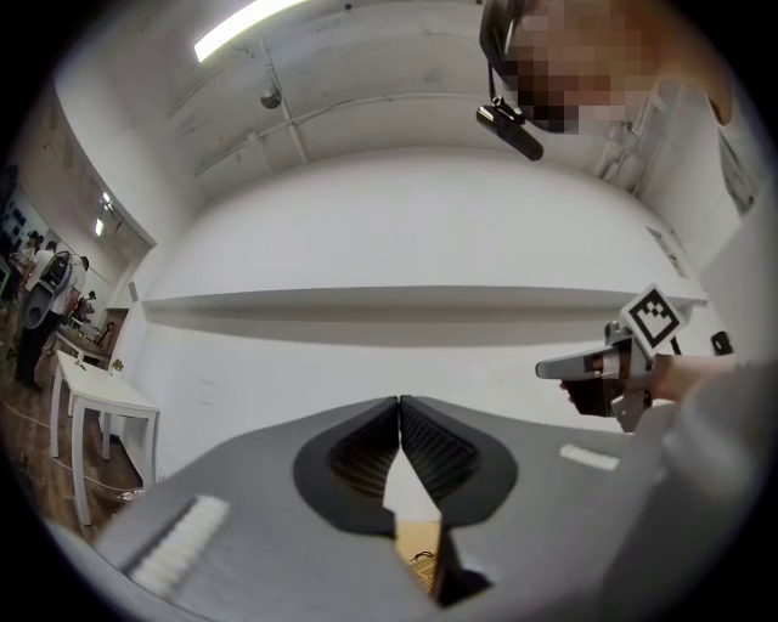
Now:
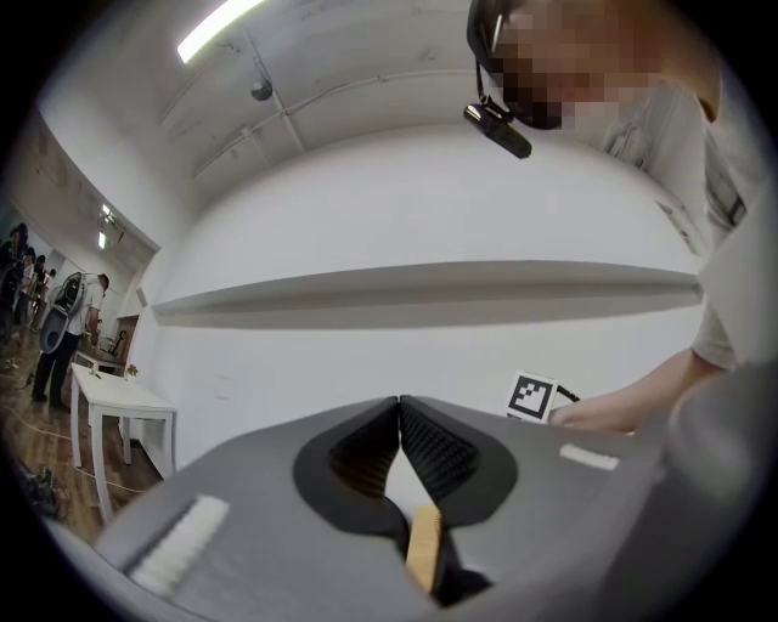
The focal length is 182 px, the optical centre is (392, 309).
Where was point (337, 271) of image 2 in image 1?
[331, 287]
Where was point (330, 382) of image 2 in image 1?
[318, 395]
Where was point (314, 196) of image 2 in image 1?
[313, 208]
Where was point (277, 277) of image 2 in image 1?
[272, 288]
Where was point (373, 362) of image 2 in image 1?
[362, 378]
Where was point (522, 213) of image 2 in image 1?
[513, 238]
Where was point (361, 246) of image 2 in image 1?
[356, 263]
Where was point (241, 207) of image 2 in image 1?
[241, 212]
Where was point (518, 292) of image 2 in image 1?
[506, 314]
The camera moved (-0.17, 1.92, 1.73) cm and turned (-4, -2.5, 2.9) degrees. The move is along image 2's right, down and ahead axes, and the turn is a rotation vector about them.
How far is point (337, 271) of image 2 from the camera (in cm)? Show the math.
Same point in image 1: (331, 287)
Lens distortion: small
Corrected for the turn = (331, 287) rotated by (4, 2.5, -2.9) degrees = (338, 277)
Shift in y = 277 - 271 = 6 px, too small to triangulate
Depth ≈ 59.8 cm
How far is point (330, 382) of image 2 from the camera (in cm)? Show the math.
Same point in image 1: (318, 395)
Lens distortion: too large to triangulate
Depth ≈ 61.2 cm
